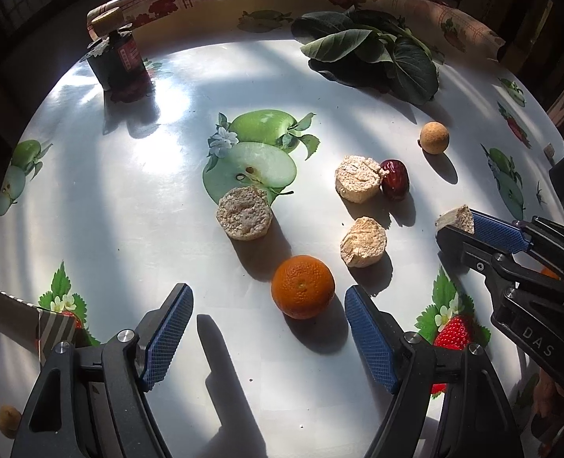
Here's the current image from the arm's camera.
From the look of it, the spot at pixel x=374, y=405 is 11 cm from the camera.
Of the spot at pixel x=446, y=80 and the spot at pixel x=227, y=304, the more distant from the viewpoint is the spot at pixel x=446, y=80.
The distance between the lens and the spot at pixel x=208, y=212 is 14 cm.
The z-distance from the camera to the spot at pixel x=83, y=82 is 20 cm.
The camera sees the spot at pixel x=269, y=110 at a depth of 18 cm.
